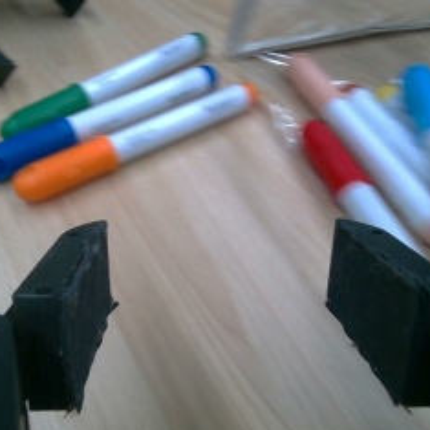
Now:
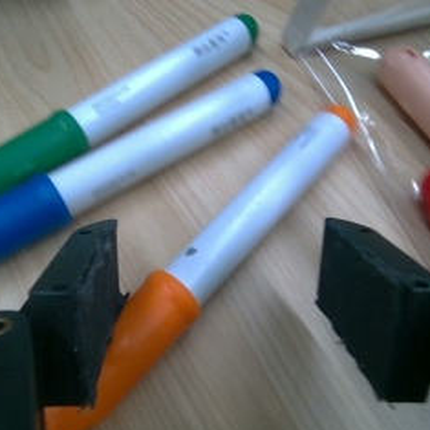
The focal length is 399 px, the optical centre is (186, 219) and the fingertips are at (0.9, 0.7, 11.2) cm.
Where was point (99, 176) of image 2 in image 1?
[97, 119]
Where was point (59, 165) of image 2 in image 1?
[72, 113]
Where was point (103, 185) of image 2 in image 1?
[99, 124]
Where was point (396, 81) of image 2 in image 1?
[294, 73]
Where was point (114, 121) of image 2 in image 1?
[108, 91]
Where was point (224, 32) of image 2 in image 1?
[183, 42]
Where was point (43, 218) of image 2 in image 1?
[61, 140]
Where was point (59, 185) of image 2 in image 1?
[71, 123]
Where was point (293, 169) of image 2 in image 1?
[211, 111]
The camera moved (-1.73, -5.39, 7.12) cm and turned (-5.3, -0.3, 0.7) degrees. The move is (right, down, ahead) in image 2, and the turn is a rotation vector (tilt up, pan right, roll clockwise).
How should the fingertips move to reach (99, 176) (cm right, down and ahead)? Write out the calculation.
In image 1: (97, 119)
Lens distortion: small
With the camera's turn undone = (97, 119) rotated by (5.3, 0.3, -0.7) degrees = (95, 80)
Disparity in y = 80 - 176 = -96 px
Pixels from centre = 80 - 219 = -139 px
Depth = (focal length * move down - pixels from centre * move ahead) / disparity = (399 * (-5.39) - (-139) * 7.12) / (-96) = (-2150.61 - (-989.68)) / (-96) = -1160.93 / (-96) = 12.1 cm
Right of the camera = (x - centre x) * depth / focal length = (99 - 186) * 12.1 / 399 = -2.6 cm
Down from the camera = (y - centre y) * depth / focal length = (176 - 219) * 12.1 / 399 = -1.3 cm
Offset = (right, down, depth) - fingertips = (-2.6, -1.3, 12.1) - (0.9, 0.7, 11.2) = (-3.5, -2.0, 0.9) cm
Between the fingers? maybe
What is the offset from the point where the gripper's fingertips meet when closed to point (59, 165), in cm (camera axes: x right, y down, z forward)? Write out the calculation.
In image 1: (72, 113)
Lens distortion: small
With the camera's turn undone = (72, 113) rotated by (5.3, 0.3, -0.7) degrees = (69, 74)
Disparity in y = 74 - 165 = -91 px
Pixels from centre = 74 - 219 = -145 px
Depth = (focal length * move down - pixels from centre * move ahead) / disparity = (399 * (-5.39) - (-145) * 7.12) / (-91) = (-2150.61 - (-1032.4)) / (-91) = -1118.21 / (-91) = 12.3 cm
Right of the camera = (x - centre x) * depth / focal length = (59 - 186) * 12.3 / 399 = -3.9 cm
Down from the camera = (y - centre y) * depth / focal length = (165 - 219) * 12.3 / 399 = -1.7 cm
Offset = (right, down, depth) - fingertips = (-3.9, -1.7, 12.3) - (0.9, 0.7, 11.2) = (-4.8, -2.4, 1.1) cm
Between the fingers? no
